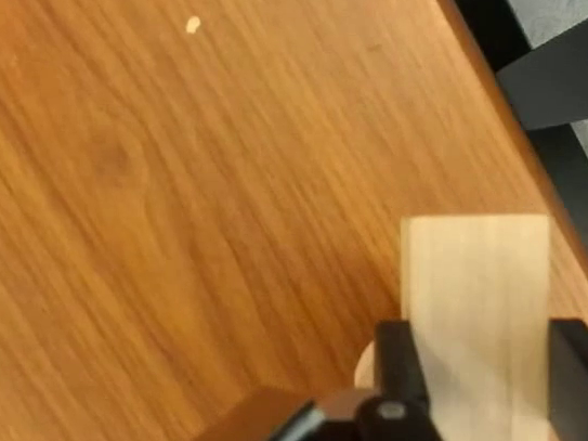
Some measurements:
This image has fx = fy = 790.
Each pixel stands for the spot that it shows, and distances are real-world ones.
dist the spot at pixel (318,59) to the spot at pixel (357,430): 16.7 cm
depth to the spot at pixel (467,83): 26.3 cm
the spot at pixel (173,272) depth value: 27.2 cm
